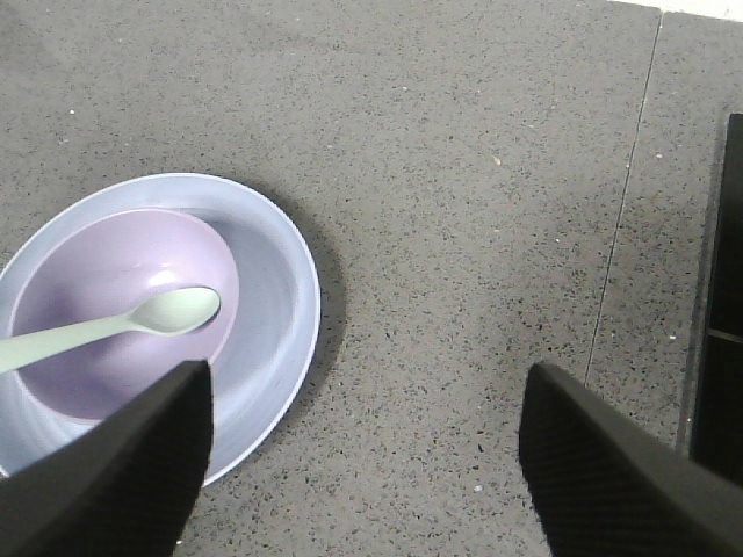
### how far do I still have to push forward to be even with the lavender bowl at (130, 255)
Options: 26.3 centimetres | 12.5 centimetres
26.3 centimetres

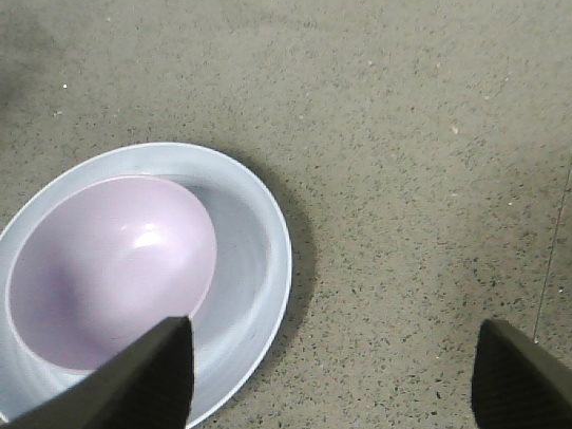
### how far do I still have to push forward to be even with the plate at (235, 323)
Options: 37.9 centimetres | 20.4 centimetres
20.4 centimetres

